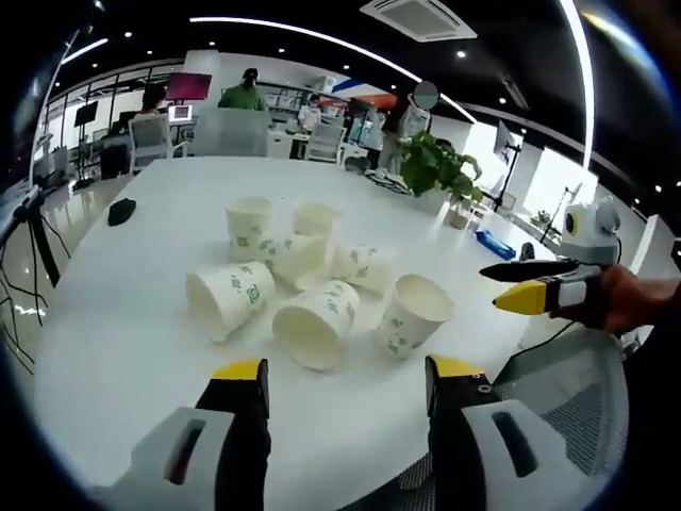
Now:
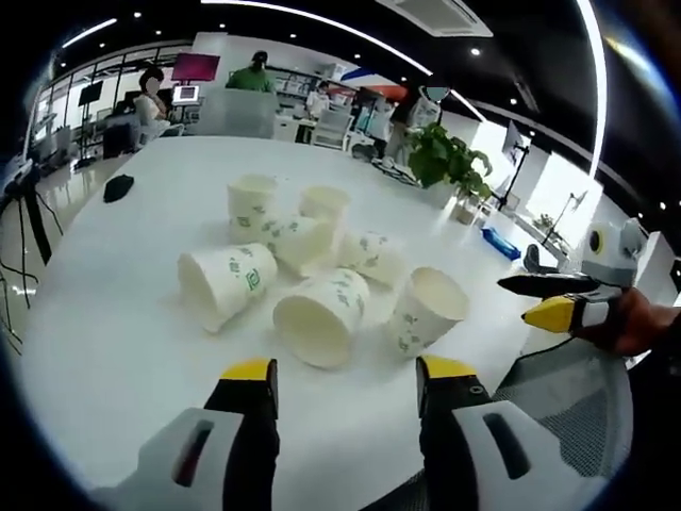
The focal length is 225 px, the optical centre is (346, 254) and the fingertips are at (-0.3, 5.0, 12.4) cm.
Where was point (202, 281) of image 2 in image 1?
[209, 298]
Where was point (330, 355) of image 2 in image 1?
[324, 359]
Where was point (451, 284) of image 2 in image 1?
[434, 288]
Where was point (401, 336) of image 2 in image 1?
[391, 339]
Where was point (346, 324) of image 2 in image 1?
[336, 330]
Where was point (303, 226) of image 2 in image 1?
[297, 243]
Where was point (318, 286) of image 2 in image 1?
[312, 297]
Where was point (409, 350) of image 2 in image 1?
[399, 352]
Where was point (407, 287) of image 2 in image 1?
[393, 294]
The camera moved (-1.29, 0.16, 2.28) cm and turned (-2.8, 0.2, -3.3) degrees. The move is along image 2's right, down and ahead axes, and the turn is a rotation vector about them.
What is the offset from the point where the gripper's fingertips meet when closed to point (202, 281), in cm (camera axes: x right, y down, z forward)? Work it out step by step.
In image 1: (209, 298)
Lens distortion: too large to triangulate
Depth ≈ 15.0 cm
Right of the camera ≈ -11.3 cm
Down from the camera ≈ 2.2 cm
From the fingertips = (right, down, depth) − fingertips = (-11.3, 2.2, 15.0) − (-0.3, 5.0, 12.4) = (-11.0, -2.8, 2.6) cm
Between the fingers? no
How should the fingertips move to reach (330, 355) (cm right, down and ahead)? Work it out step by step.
In image 1: (324, 359)
Lens distortion: small
Without the rotation = (324, 359) rotated by (2.8, -0.2, 3.3) degrees = (318, 345)
Disparity in x = 318 − 330 = -12 px
Pixels from centre = 318 − 346 = -28 px
Depth = (focal length × move right − pixels from centre × move ahead) / disparity = (225 × (-1.29) − (-28) × 2.28) / (-12) = (-290.25 − (-63.84)) / (-12) = -226.41 / (-12) = 18.9 cm
Right of the camera ≈ -1.4 cm
Down from the camera ≈ 9.1 cm
From the fingertips = (right, down, depth) − fingertips = (-1.4, 9.1, 18.9) − (-0.3, 5.0, 12.4) = (-1.1, 4.1, 6.5) cm
Between the fingers? no
